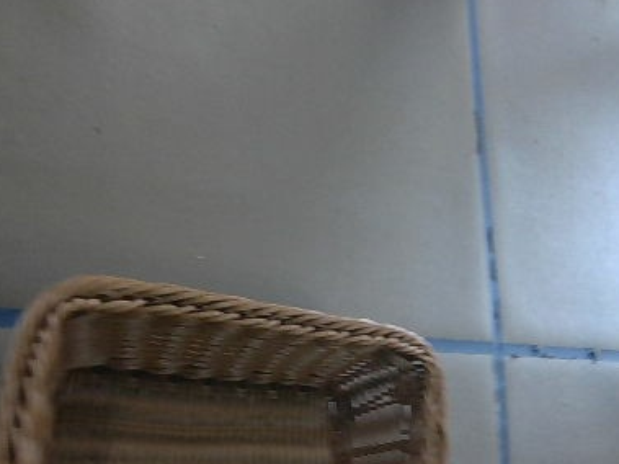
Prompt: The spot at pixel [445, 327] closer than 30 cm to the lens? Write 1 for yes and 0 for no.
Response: 0

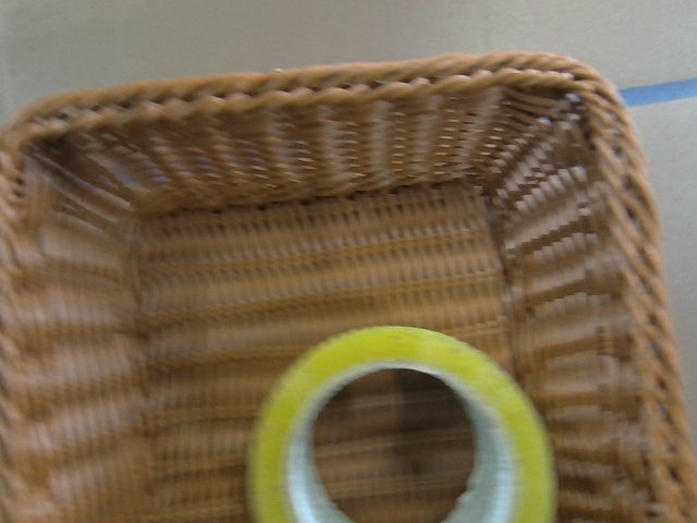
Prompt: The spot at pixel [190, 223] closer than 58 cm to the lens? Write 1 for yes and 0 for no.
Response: 1

